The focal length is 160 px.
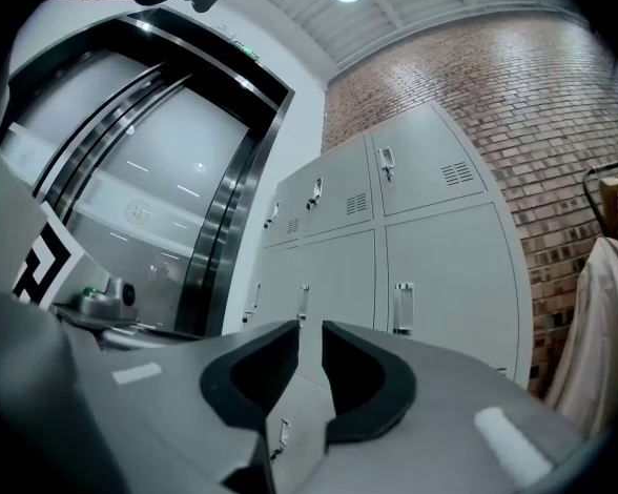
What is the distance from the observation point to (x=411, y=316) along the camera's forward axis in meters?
0.273

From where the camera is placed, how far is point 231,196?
0.933m

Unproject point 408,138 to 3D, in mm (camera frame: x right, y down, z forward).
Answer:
(322, -354, 403)

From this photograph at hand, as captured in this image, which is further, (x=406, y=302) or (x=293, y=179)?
(x=293, y=179)

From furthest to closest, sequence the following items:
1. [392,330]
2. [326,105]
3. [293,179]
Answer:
[326,105] > [293,179] > [392,330]

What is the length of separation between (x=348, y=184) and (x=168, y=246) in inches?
34.97

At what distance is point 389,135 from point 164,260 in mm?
1125

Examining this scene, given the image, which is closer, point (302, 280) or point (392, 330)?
point (392, 330)

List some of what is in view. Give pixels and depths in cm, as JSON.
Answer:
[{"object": "lockers", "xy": [395, 280], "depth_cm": 32.3}]

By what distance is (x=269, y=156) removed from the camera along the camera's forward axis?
3.131 ft

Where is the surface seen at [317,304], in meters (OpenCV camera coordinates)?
(0.025, 0.165, 0.442)

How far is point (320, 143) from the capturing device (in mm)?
1534

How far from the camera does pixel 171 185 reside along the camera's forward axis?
68.9 cm

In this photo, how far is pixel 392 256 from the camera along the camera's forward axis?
34.5cm

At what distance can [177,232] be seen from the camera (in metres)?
0.694

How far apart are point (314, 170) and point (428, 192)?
1.681 ft

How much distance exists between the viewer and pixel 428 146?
348 millimetres

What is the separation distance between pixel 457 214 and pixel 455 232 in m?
0.043
